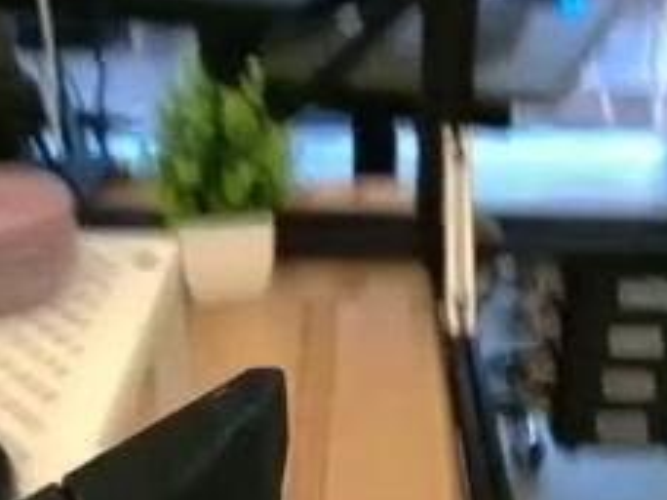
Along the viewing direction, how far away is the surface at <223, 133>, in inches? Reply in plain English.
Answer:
From where the picture was taken, the surface at <223, 133> is about 25.8 inches away.
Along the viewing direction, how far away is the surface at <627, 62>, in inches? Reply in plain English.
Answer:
From where the picture was taken, the surface at <627, 62> is about 137.3 inches away.
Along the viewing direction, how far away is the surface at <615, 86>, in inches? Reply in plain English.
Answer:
From where the picture was taken, the surface at <615, 86> is about 138.5 inches away.
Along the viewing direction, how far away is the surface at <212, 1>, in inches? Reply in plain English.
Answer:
From where the picture was taken, the surface at <212, 1> is about 42.2 inches away.
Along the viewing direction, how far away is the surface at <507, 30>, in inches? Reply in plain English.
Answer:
From where the picture was taken, the surface at <507, 30> is about 47.8 inches away.
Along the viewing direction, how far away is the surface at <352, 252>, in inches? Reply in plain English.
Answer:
From where the picture was taken, the surface at <352, 252> is about 31.3 inches away.
